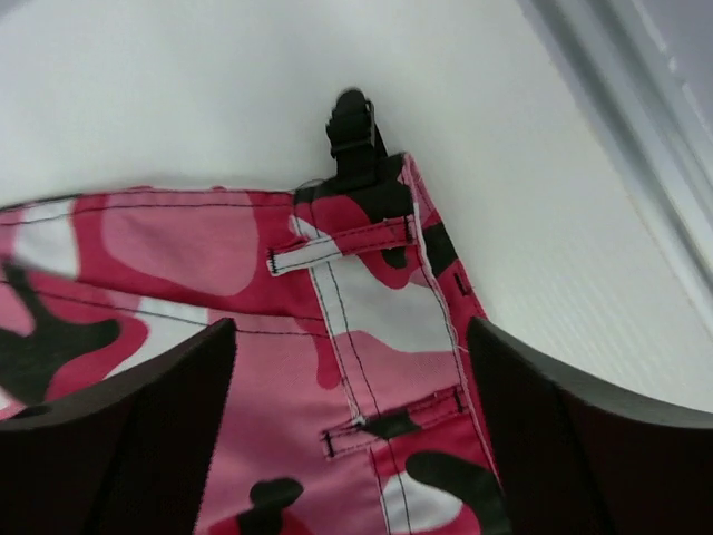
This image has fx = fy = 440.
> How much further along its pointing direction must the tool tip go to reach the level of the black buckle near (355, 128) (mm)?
64 mm
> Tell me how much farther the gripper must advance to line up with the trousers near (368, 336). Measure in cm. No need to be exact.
1 cm
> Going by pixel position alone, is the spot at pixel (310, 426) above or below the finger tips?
Below
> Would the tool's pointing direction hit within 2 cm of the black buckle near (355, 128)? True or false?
False
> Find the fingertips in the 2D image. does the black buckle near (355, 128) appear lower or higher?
Higher
